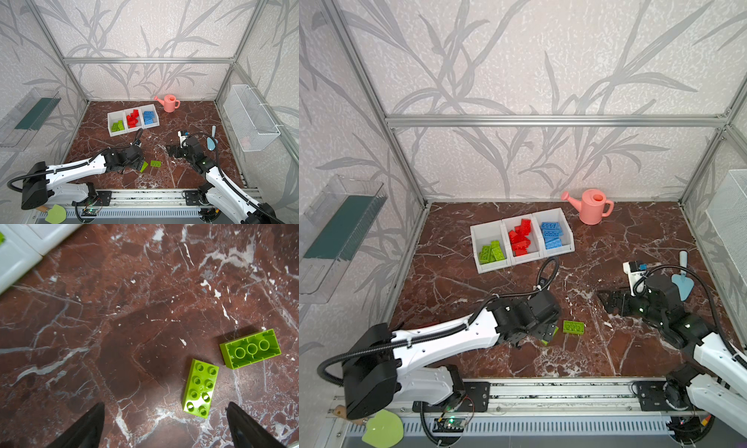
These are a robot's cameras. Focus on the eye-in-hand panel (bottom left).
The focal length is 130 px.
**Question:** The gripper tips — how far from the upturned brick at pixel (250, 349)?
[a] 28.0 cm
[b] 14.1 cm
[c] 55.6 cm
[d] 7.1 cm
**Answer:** b

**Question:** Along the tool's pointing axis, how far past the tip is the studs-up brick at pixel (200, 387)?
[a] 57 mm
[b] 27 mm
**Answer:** a

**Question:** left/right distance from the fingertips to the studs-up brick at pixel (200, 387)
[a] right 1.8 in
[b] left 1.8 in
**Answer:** a

